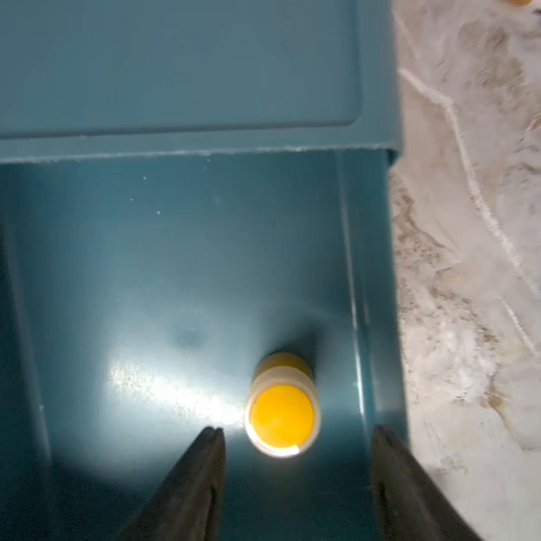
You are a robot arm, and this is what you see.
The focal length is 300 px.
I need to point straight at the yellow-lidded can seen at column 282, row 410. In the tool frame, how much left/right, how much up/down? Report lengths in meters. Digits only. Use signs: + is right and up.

-0.008, -0.021

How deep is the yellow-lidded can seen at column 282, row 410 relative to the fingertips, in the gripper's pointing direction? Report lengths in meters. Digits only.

0.028

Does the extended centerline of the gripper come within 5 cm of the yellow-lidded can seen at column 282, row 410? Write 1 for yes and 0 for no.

1

